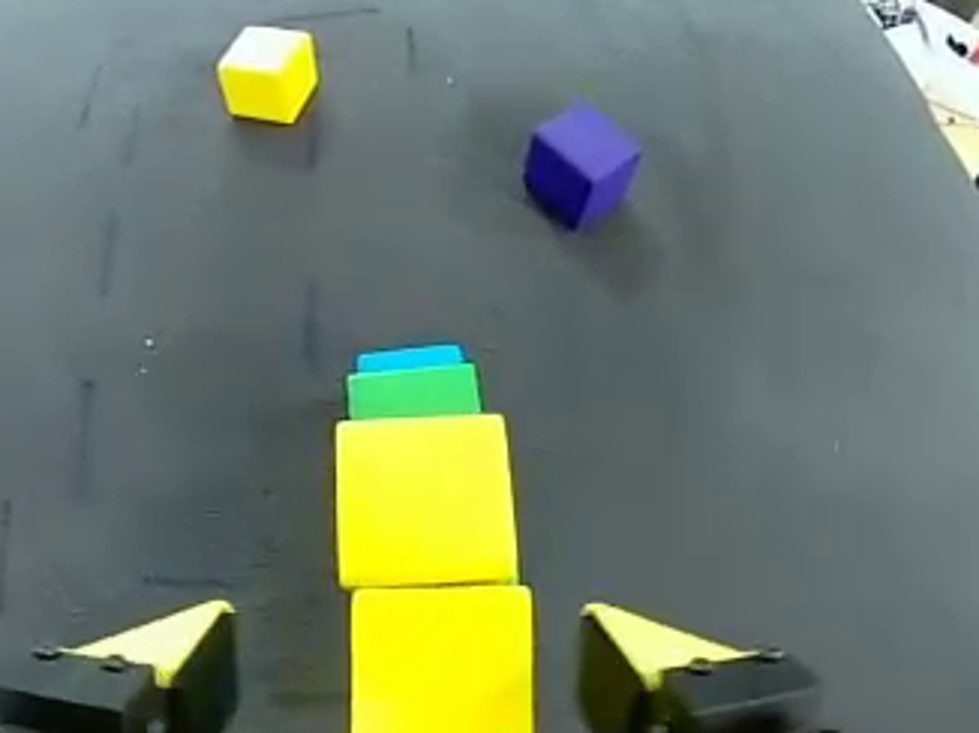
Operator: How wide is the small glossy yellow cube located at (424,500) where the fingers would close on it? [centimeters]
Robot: From the image, the width of the small glossy yellow cube located at (424,500) is estimated at 3.1 cm.
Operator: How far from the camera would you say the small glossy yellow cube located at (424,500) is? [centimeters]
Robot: Along the camera's viewing axis, the small glossy yellow cube located at (424,500) is 11.0 cm out.
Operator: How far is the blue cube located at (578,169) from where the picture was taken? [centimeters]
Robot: The blue cube located at (578,169) is at a depth of 21.2 cm.
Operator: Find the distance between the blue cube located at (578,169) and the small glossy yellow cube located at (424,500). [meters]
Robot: The straight-line distance between the blue cube located at (578,169) and the small glossy yellow cube located at (424,500) is 0.151 m.
